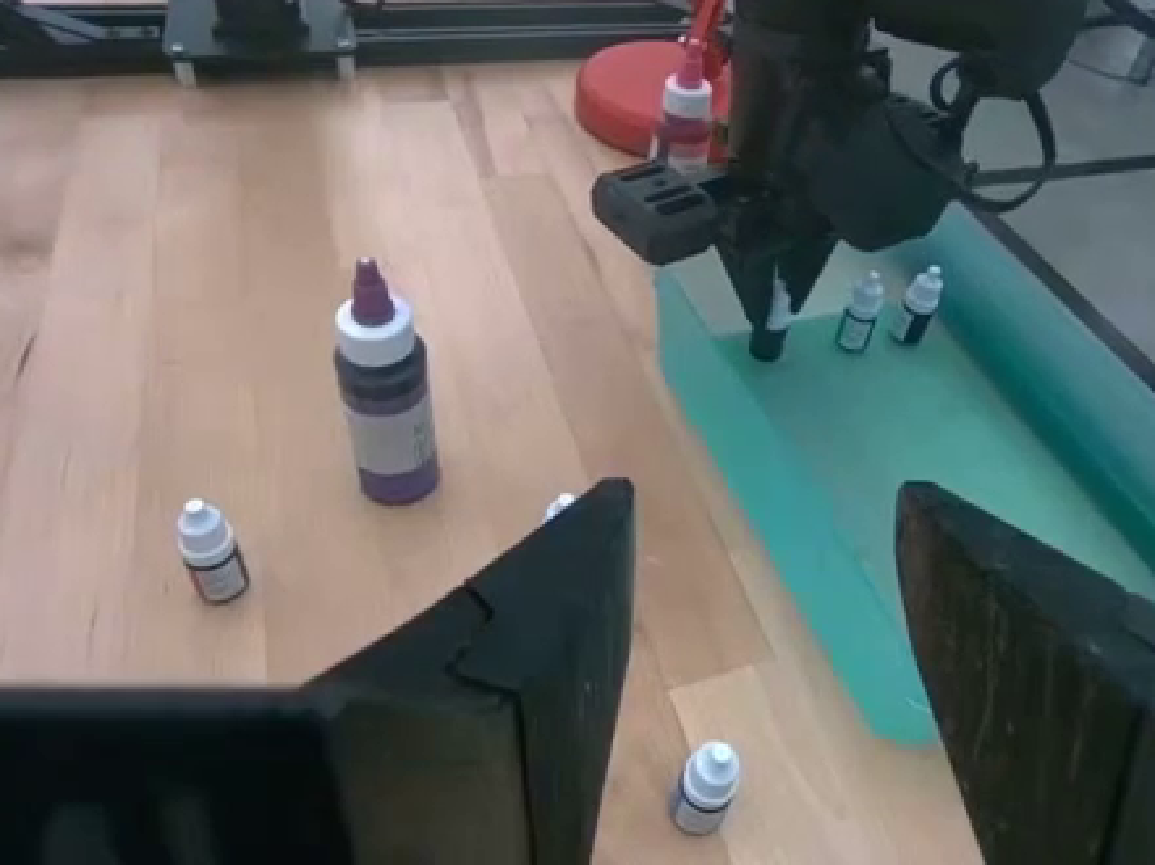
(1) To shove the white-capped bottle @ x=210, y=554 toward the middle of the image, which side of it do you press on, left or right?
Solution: left
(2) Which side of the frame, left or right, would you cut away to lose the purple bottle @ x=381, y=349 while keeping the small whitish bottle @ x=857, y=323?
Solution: left
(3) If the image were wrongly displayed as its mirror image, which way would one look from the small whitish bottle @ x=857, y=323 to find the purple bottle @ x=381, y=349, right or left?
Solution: right
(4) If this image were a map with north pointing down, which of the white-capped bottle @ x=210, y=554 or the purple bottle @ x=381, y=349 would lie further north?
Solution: the white-capped bottle
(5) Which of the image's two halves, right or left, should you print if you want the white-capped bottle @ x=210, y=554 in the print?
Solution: left
